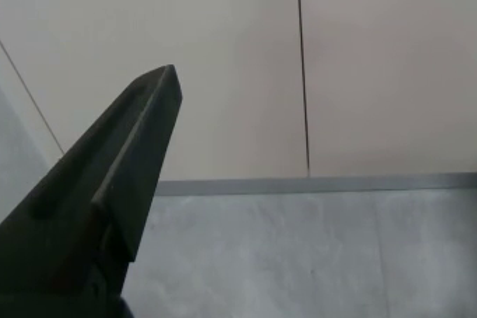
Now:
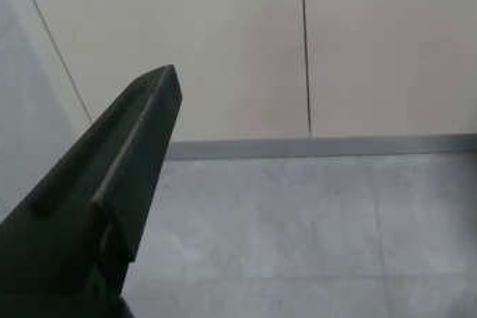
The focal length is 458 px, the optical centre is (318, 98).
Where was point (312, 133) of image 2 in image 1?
[311, 172]
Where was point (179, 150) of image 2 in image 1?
[168, 188]
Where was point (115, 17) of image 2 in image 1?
[89, 53]
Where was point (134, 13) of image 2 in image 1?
[111, 48]
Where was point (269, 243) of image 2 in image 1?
[264, 293]
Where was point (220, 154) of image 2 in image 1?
[211, 190]
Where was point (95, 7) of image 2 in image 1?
[67, 43]
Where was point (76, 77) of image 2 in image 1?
[49, 116]
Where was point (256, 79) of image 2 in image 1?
[249, 116]
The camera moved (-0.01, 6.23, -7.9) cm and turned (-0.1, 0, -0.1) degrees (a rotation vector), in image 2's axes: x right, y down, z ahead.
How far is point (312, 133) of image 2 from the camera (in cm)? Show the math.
Same point in image 1: (311, 172)
Lens distortion: small
Corrected for the turn = (311, 172) rotated by (0.1, 0, 0.1) degrees = (311, 171)
Parallax in y = 171 - 133 = 38 px
Pixels from centre = 171 - 98 = 73 px
Depth = (focal length * move down - pixels from centre * move ahead) / parallax = (458 * 6.23 - 73 * (-7.9)) / 38 = (2853.34 - (-576.7)) / 38 = 3430.04 / 38 = 90.3 cm
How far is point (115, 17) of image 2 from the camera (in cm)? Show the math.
Same point in image 1: (89, 53)
Lens distortion: small
Corrected for the turn = (89, 53) rotated by (0.1, 0, 0.1) degrees = (89, 52)
Parallax in y = 52 - 17 = 35 px
Pixels from centre = 52 - 98 = -46 px
Depth = (focal length * move down - pixels from centre * move ahead) / parallax = (458 * 6.23 - (-46) * (-7.9)) / 35 = (2853.34 - 363.4) / 35 = 2489.94 / 35 = 71.1 cm
